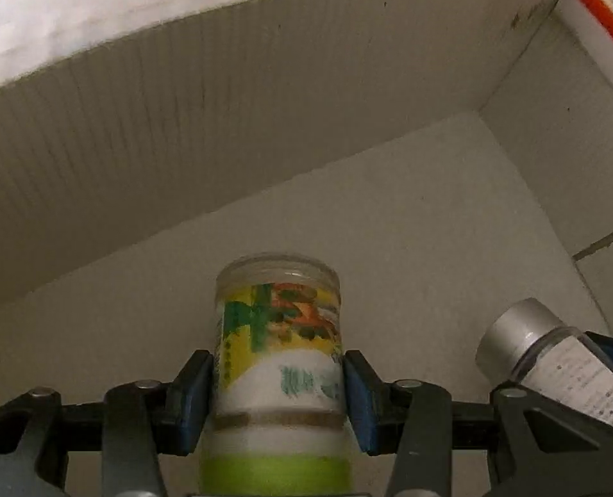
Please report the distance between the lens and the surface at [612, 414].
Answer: 4.9 in.
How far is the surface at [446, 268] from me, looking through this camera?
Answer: 8.4 in.
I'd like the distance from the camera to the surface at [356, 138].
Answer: 8.3 in.
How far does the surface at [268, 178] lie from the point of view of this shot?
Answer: 7.9 in.
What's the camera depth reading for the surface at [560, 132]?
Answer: 8.0 in.
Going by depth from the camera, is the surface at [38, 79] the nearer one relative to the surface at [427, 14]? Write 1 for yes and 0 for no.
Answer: 1
